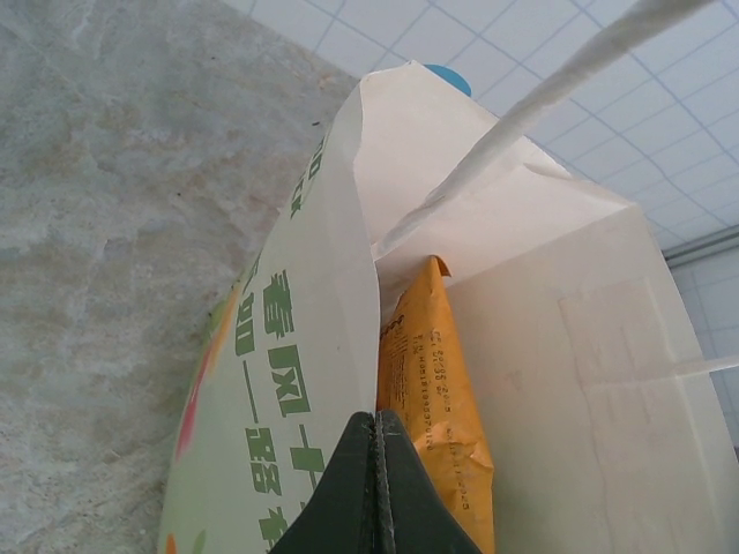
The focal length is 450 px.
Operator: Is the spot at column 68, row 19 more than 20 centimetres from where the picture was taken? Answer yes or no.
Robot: Yes
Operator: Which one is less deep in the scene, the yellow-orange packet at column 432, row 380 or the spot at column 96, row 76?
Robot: The yellow-orange packet at column 432, row 380
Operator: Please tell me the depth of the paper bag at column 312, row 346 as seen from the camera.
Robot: 11.9 centimetres
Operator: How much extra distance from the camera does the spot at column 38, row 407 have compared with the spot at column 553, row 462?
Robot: 5.5 centimetres
